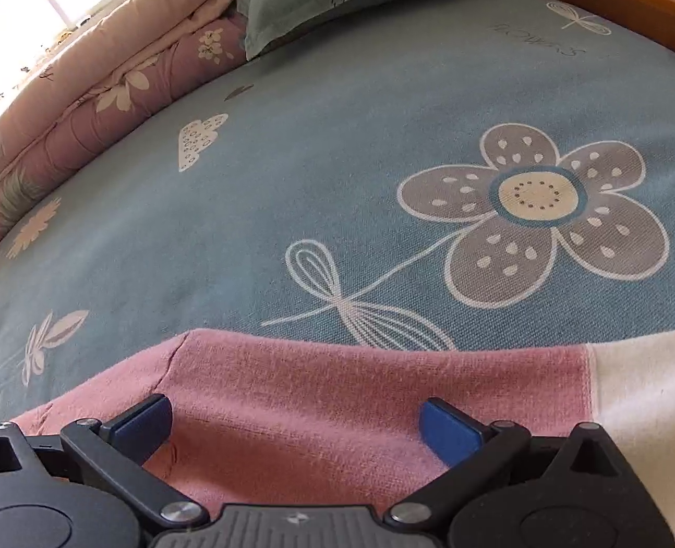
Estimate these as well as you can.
> Check whether the surface at (123, 429) lies at a greater depth than the surface at (433, 244). Return JSON.
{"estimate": false}
> Would the surface at (138, 479) be more than 2.4 cm from the camera in this shot? Return JSON.
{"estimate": true}
> Estimate the camera's range to the surface at (23, 331). In cm, please. No need to be exact. Return JSON.
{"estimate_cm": 32}
> In this picture, how far from the camera is the surface at (400, 323)? In cm, please. No need to be exact. Return JSON.
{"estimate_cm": 18}
> Who's closer to the camera, the surface at (543, 92) or the surface at (579, 358)? Return JSON.
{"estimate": "surface at (579, 358)"}
